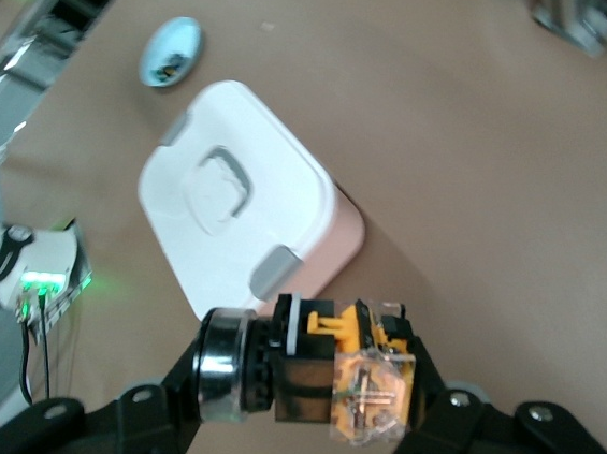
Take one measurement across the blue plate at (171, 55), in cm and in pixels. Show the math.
Actual span ≈ 18.2 cm
Opposite edges: (155, 86), (189, 18)
Span in the image = √((189 - 155)² + (86 - 18)²) = 76 px
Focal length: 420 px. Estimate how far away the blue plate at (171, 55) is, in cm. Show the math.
Distance = focal length · actual span / span in the image = 420 · 18.2 / 76 = 100.6 cm
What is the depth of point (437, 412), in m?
0.11
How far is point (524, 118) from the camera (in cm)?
53.2
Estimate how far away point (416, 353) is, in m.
0.14
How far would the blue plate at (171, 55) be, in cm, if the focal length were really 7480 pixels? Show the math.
Distance = focal length · actual span / span in the image = 7480 · 18.2 / 76 = 1791.3 cm
